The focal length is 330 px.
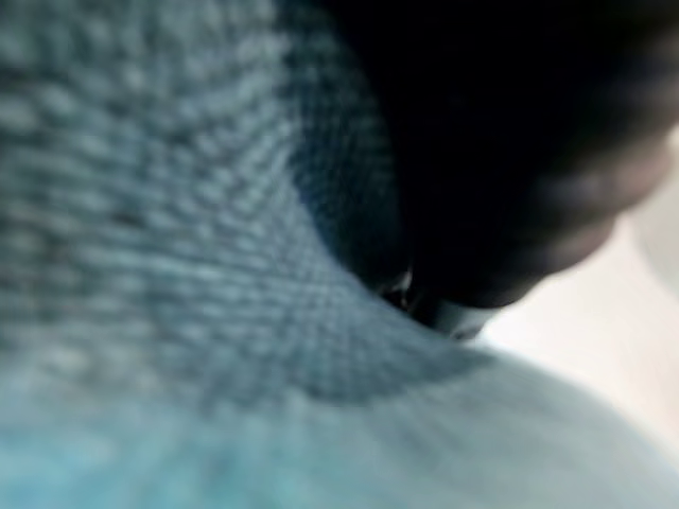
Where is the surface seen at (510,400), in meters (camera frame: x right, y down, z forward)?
(0.047, 0.037, 0.096)

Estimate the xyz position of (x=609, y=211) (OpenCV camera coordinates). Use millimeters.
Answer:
(51, -12, 64)

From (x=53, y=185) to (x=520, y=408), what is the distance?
0.377 feet

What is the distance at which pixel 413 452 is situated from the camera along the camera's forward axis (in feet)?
0.245

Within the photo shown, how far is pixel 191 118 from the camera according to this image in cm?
6.2

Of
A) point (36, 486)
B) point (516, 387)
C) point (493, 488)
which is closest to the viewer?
point (36, 486)

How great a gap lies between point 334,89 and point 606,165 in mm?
55

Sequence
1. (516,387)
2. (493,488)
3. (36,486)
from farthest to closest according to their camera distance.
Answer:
(516,387) > (493,488) > (36,486)

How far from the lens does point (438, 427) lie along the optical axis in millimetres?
82

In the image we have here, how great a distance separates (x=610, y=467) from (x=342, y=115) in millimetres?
115

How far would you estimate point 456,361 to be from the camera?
3.87 inches

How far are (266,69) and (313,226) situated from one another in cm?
3.7

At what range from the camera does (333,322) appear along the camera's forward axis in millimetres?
89

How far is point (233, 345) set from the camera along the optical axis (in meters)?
0.076

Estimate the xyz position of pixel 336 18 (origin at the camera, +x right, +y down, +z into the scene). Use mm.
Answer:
(-2, -50, 65)

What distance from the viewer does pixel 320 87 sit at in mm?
74

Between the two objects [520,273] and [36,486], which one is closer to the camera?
[36,486]

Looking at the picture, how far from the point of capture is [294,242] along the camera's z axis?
0.083 metres

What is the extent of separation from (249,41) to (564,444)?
118 mm

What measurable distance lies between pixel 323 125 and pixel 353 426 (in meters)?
0.070

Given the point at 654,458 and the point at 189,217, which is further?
the point at 654,458

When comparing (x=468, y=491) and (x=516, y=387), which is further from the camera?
(x=516, y=387)

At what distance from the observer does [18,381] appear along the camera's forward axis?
5.4cm
